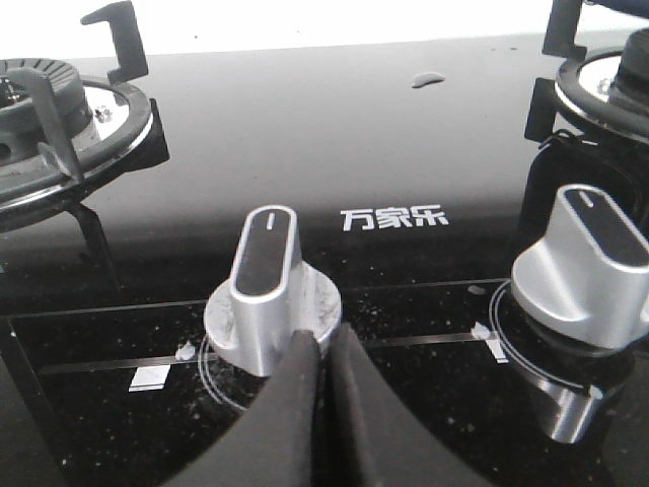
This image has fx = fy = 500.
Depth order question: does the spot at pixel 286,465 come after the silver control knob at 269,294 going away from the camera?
no
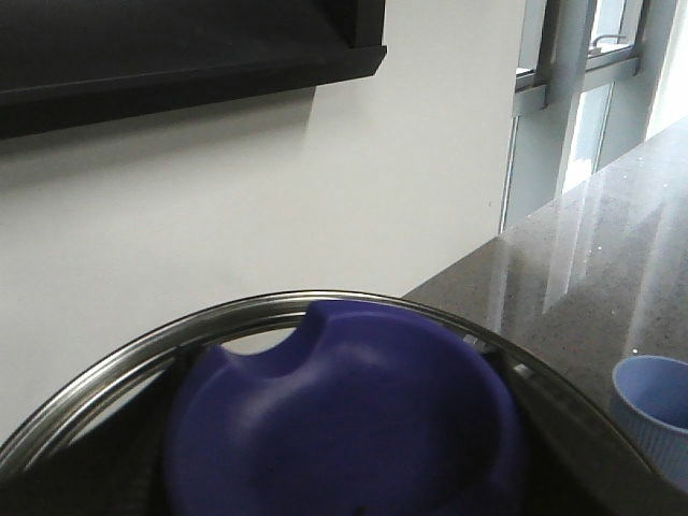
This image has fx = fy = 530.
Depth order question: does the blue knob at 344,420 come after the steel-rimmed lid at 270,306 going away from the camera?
no
